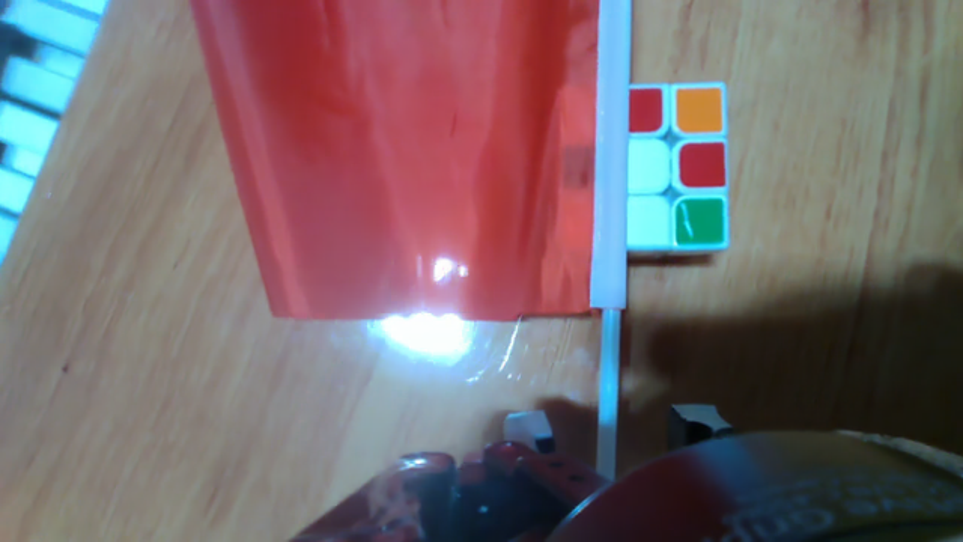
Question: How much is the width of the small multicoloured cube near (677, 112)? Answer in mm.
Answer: about 32 mm

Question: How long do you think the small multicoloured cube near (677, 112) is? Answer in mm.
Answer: about 55 mm

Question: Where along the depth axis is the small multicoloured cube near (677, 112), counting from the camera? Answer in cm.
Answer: about 22.2 cm

